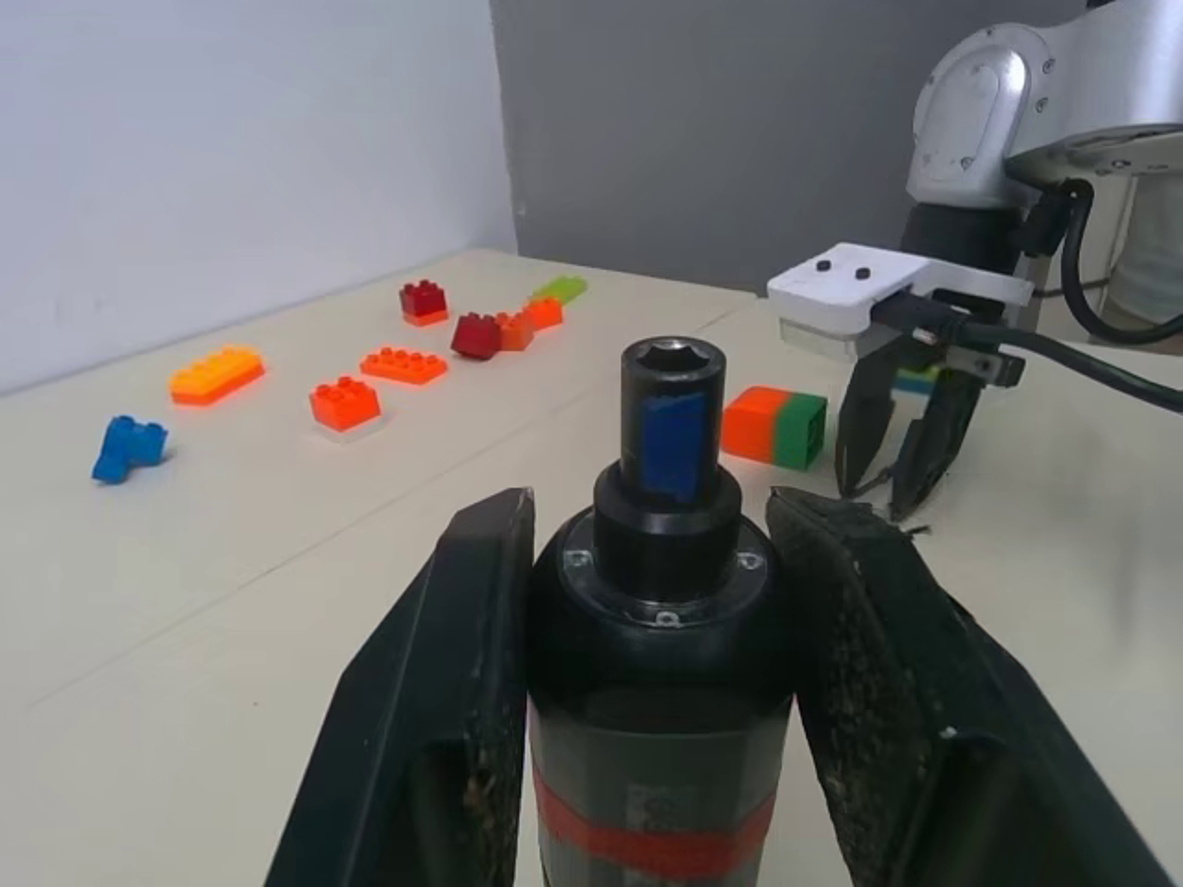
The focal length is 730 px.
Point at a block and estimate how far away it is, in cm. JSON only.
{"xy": [207, 379], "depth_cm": 52.8}
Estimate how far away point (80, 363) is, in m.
0.596
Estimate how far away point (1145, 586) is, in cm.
29.0
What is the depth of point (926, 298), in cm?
26.4
